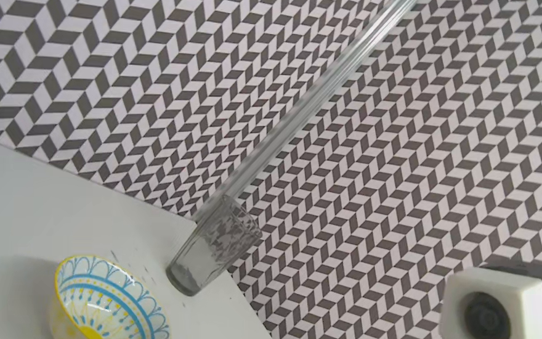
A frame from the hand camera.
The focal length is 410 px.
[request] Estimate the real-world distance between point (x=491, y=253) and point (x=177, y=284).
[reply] 51.8 cm
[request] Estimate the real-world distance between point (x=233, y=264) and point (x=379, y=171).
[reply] 35.2 cm
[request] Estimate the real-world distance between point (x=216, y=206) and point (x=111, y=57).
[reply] 24.0 cm
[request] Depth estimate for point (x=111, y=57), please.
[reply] 59.5 cm
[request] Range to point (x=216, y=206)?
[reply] 61.7 cm
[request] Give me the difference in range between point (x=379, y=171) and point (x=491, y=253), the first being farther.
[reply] 12.9 cm
